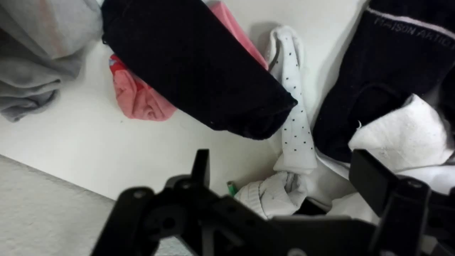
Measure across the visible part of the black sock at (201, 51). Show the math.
True span ≈ 7.6 cm
Edges: (165, 98), (223, 25)
Span in the image = √((223 − 165)² + (98 − 25)²) = 93 px
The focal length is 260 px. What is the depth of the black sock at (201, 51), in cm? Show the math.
Depth = focal length × true span ÷ span in the image = 260 × 7.6 ÷ 93 = 21.2 cm
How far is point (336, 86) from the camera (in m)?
0.234
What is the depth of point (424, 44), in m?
0.206
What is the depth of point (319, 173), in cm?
29.4
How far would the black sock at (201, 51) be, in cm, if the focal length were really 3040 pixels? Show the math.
Depth = focal length × true span ÷ span in the image = 3040 × 7.6 ÷ 93 = 248.4 cm
